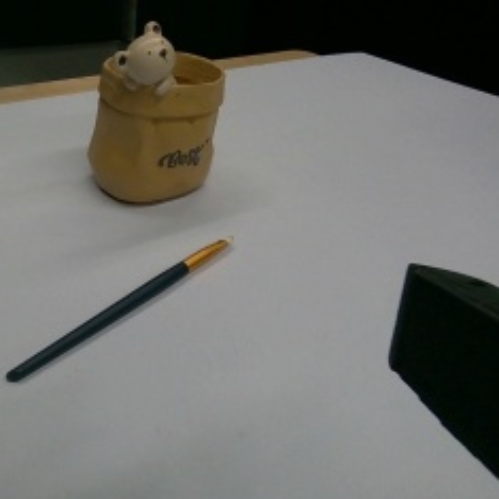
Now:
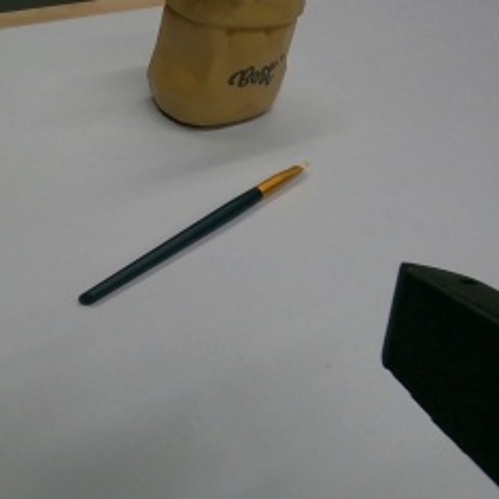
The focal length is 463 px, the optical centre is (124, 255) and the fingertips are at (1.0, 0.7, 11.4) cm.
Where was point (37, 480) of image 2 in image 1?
out of view
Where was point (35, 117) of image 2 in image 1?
out of view
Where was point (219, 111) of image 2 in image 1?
[153, 189]
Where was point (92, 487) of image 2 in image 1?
out of view
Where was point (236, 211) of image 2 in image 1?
[166, 283]
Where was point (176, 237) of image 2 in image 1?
[107, 311]
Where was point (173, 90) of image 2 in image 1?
[110, 170]
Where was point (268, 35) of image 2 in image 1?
[191, 123]
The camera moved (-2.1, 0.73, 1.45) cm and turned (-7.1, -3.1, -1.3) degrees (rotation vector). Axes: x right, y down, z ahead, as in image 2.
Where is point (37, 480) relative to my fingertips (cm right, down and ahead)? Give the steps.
Match in image 1: out of view, so can't triangulate
Depth by eye ≈ 13.5 cm
Right of the camera = (x - centre x) · depth / focal length = (37 - 124) · 13.5 / 463 = -2.5 cm
Down from the camera = (y - centre y) · depth / focal length = (480 - 255) · 13.5 / 463 = 6.6 cm
Offset = (right, down, depth) - fingertips = (-2.5, 6.6, 13.5) - (1.0, 0.7, 11.4) = (-3.5, 5.9, 2.1) cm
Between the fingers? no
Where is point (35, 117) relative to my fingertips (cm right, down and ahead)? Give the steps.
Match in image 1: out of view, so can't triangulate
Depth by eye ≈ 28.4 cm
Right of the camera = (x - centre x) · depth / focal length = (35 - 124) · 28.4 / 463 = -5.5 cm
Down from the camera = (y - centre y) · depth / focal length = (117 - 255) · 28.4 / 463 = -8.5 cm
Offset = (right, down, depth) - fingertips = (-5.5, -8.5, 28.4) - (1.0, 0.7, 11.4) = (-6.5, -9.2, 17.0) cm
Between the fingers? no
